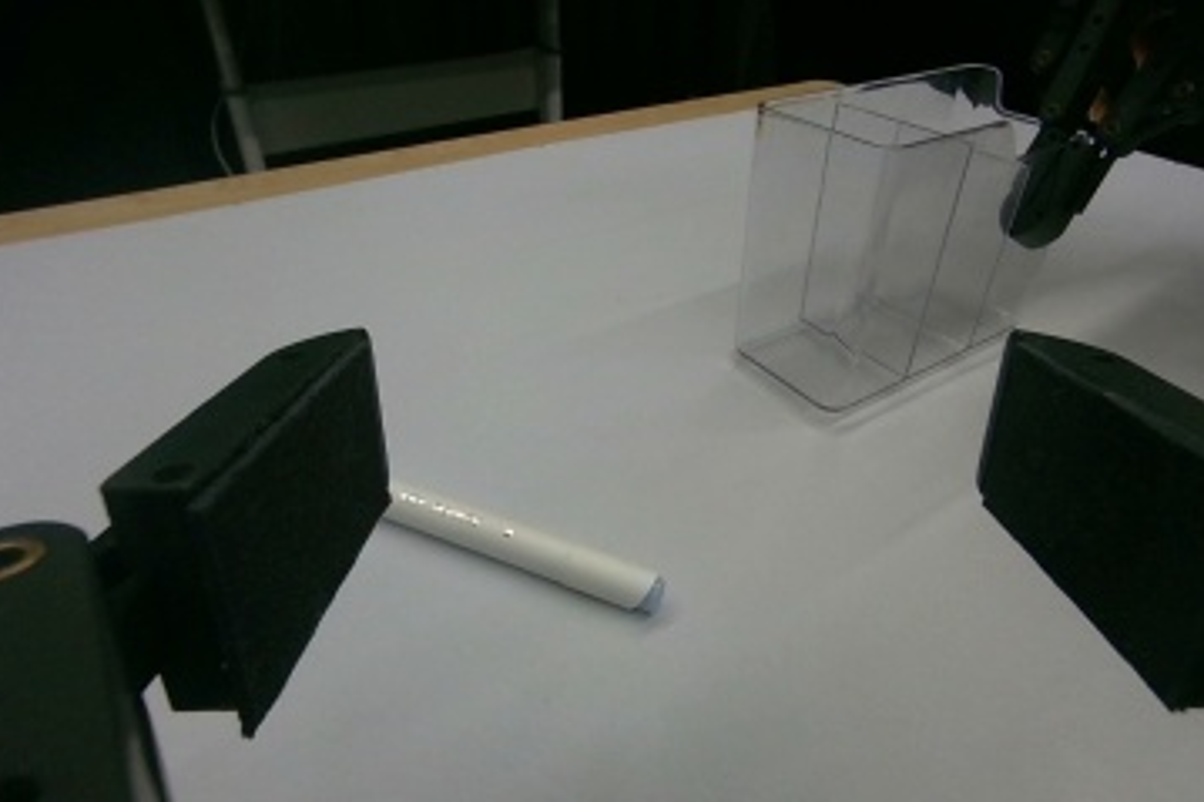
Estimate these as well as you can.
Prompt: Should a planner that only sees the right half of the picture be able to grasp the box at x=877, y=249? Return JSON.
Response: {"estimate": "yes"}

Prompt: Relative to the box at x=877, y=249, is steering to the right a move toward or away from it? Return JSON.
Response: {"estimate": "toward"}

